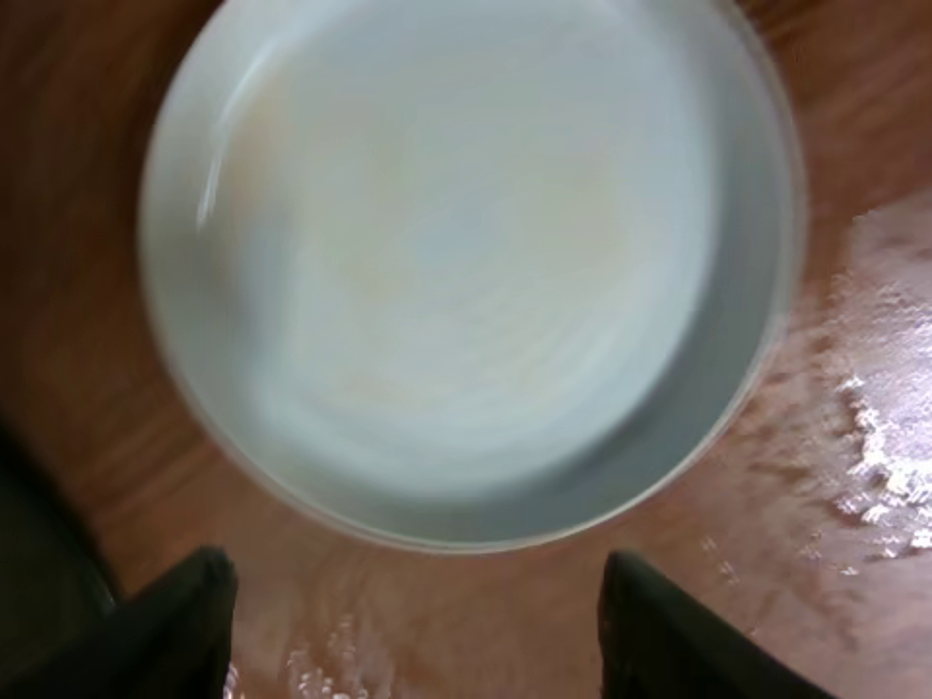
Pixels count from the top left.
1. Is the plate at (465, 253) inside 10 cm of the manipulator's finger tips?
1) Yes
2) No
2
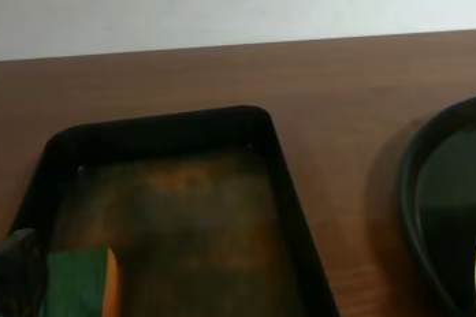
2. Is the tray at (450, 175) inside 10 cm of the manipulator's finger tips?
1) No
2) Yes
1
